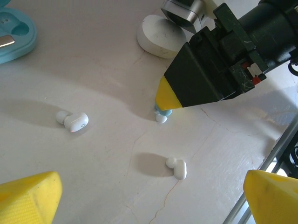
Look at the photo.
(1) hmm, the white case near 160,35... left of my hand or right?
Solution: right
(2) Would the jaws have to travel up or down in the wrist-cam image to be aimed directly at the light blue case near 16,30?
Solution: up
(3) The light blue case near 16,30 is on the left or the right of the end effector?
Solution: left
